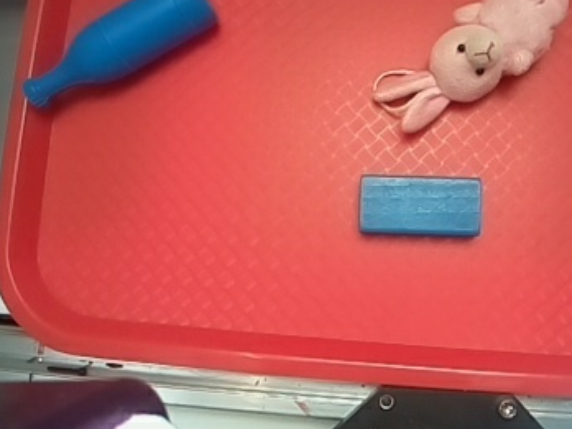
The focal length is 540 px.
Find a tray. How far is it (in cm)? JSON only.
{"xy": [352, 350], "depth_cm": 28.6}
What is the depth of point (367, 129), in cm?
30.1
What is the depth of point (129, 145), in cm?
30.5
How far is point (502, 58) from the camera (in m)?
0.27
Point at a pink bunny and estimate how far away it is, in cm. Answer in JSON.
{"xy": [482, 58], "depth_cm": 26.3}
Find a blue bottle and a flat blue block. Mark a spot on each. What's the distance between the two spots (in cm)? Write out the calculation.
Blue bottle: at (120, 38), depth ≈ 27.8 cm
Flat blue block: at (423, 204), depth ≈ 28.4 cm
Difference across the image ≈ 18.0 cm
Depth difference = 28.4 − 27.8 = 0.6 cm
Straight-line distance = √(difference across the image² + depth difference²) = √(18.0² + 0.6²) = 18.0 cm
